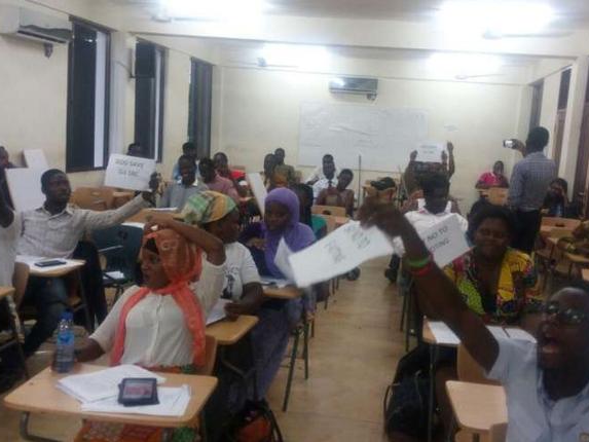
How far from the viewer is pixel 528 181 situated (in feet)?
18.5

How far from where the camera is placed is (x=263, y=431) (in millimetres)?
2756

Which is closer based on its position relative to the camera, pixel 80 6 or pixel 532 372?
pixel 532 372

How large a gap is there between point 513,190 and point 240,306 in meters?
3.62

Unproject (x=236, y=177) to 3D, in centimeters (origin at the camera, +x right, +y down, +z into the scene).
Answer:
(-91, -70, 1048)

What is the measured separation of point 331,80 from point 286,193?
31.1 ft

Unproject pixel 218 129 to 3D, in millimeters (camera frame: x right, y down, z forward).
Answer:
(-1528, -1852, 13244)

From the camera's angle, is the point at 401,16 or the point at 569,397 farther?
the point at 401,16

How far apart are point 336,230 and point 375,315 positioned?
4.27 m

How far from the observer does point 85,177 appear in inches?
312

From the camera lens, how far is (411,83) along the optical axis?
1275 centimetres

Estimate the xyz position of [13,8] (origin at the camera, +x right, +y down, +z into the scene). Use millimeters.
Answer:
(-2556, -1936, 6059)

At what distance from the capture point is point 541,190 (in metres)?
5.67

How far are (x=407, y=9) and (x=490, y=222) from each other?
521cm

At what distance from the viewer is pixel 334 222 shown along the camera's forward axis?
19.3 ft

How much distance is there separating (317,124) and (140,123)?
423cm

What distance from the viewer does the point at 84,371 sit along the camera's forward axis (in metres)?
2.20

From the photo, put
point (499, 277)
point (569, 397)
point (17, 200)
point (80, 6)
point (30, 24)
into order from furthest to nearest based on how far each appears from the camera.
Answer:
point (80, 6) → point (30, 24) → point (17, 200) → point (499, 277) → point (569, 397)

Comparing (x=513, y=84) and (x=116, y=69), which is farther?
(x=513, y=84)

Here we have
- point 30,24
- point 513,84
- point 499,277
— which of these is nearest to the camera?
point 499,277

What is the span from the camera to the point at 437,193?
4812 mm

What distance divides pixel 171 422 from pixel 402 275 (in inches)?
145

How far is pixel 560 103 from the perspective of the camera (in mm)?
9696
